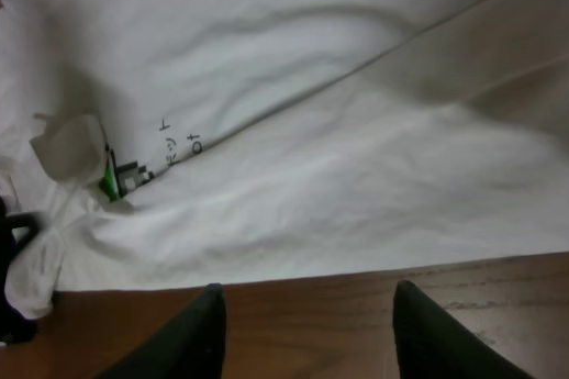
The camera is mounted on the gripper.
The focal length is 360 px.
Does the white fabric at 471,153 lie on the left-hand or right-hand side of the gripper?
right
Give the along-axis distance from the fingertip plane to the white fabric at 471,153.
8.8 centimeters
